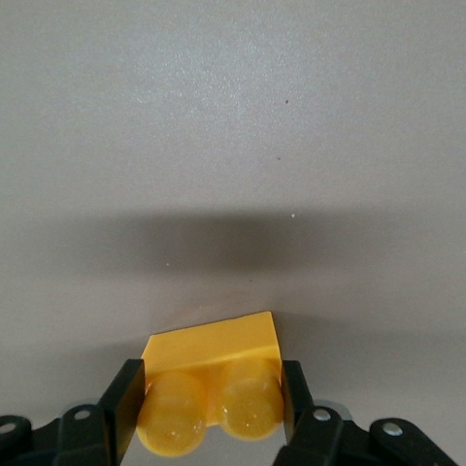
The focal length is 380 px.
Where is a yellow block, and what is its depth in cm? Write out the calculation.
Location: (212, 374)
Edge pixels: (144, 399), (279, 372)
Size in the image = sqrt((279 - 144)^2 + (399 - 372)^2) = 138 px
True size: about 5.3 cm
Distance from the camera = focal length * true size / size in the image = 380 * 5.3 / 138 = 14.6 cm
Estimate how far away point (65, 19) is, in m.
0.161
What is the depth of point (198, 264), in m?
0.184
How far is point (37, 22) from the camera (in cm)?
16.1
